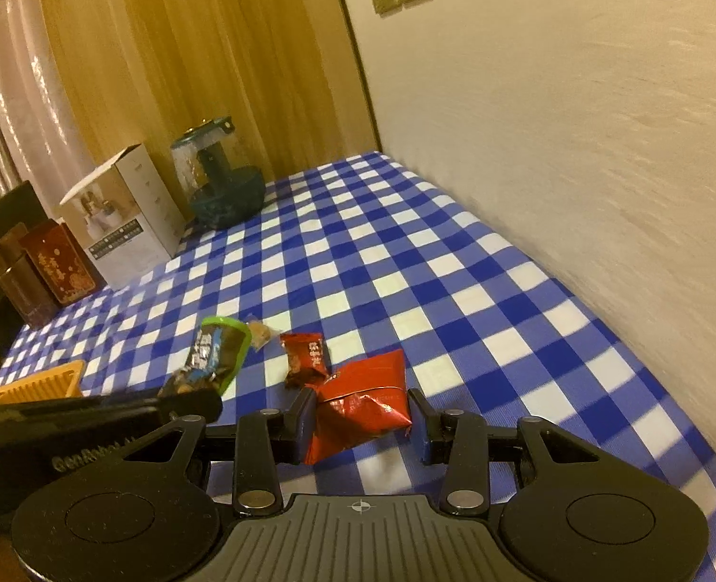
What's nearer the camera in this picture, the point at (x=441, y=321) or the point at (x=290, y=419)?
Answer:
The point at (x=290, y=419).
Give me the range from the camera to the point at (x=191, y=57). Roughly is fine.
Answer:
About 18 inches.
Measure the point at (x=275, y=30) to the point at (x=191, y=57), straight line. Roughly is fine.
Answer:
About 6 inches.
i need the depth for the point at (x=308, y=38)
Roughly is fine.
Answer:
About 19 inches.
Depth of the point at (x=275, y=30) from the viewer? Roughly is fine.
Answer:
About 18 inches.
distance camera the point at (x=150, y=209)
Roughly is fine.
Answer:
About 18 inches.
